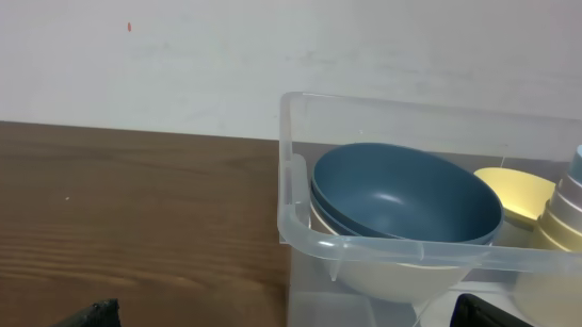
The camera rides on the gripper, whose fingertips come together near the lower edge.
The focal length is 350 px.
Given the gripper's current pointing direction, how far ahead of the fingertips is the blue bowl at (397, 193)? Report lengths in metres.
about 0.266 m
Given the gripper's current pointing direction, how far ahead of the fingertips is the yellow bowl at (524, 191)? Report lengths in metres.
about 0.295 m
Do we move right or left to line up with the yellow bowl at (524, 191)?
right
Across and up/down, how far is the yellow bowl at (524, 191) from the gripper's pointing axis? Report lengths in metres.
right 0.292 m; down 0.106 m
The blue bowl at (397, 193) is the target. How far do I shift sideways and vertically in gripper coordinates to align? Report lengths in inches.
right 5.1 in; down 3.7 in
